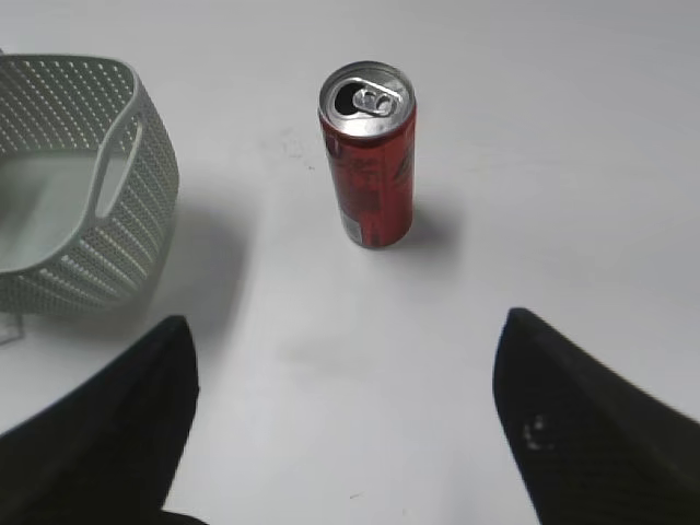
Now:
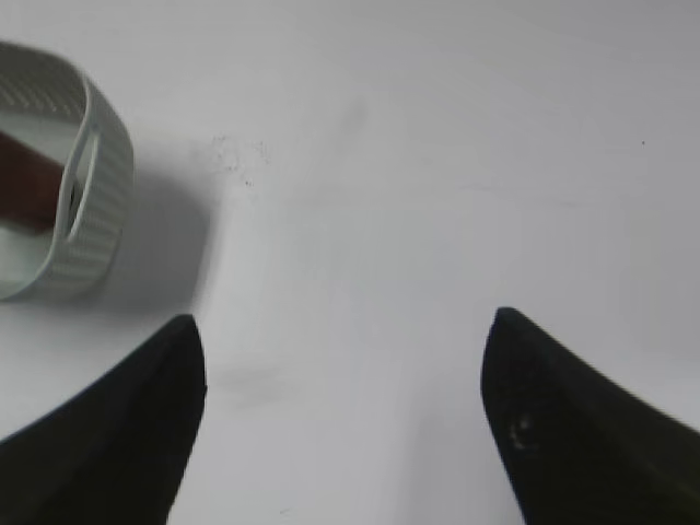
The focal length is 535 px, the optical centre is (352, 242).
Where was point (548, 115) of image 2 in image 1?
[617, 86]
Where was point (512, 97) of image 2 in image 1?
[577, 73]
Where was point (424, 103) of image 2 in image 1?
[486, 84]
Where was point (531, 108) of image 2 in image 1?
[598, 82]
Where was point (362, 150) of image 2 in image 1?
[424, 129]
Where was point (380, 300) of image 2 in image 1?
[450, 268]
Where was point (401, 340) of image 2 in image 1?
[476, 309]
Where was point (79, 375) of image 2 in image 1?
hidden
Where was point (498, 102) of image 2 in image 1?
[562, 78]
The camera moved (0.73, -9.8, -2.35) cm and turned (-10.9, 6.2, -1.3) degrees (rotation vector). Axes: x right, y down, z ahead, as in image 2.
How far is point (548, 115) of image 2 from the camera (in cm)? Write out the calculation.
Match in image 1: (617, 86)
Lens distortion: small
Corrected for the turn = (617, 86) rotated by (10.9, -6.2, 1.3) degrees = (570, -16)
Shift in y = -16 - 115 = -131 px
Pixels from centre = -16 - 242 = -258 px
Depth = (focal length × move down - pixels from centre × move ahead) / shift = (535 × (-9.8) - (-258) × (-2.35)) / (-131) = (-5243 - 606.3) / (-131) = -5849.3 / (-131) = 44.7 cm
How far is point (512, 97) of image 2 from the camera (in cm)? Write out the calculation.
Match in image 1: (577, 73)
Lens distortion: small
Corrected for the turn = (577, 73) rotated by (10.9, -6.2, 1.3) degrees = (532, -33)
Shift in y = -33 - 97 = -130 px
Pixels from centre = -33 - 242 = -275 px
Depth = (focal length × move down - pixels from centre × move ahead) / shift = (535 × (-9.8) - (-275) × (-2.35)) / (-130) = (-5243 - 646.25) / (-130) = -5889.25 / (-130) = 45.3 cm
